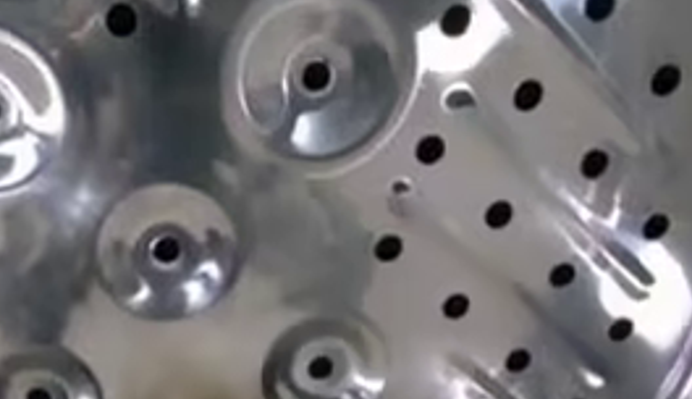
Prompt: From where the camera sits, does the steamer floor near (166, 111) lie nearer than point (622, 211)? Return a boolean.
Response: True

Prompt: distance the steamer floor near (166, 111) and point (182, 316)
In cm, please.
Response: Roughly 5 cm.

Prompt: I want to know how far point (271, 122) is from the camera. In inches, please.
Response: Somewhere near 8 in.

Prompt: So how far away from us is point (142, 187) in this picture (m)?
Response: About 0.19 m from the camera.

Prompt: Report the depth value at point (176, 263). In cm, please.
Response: I'd estimate 20 cm.

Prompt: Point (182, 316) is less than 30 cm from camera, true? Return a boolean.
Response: True

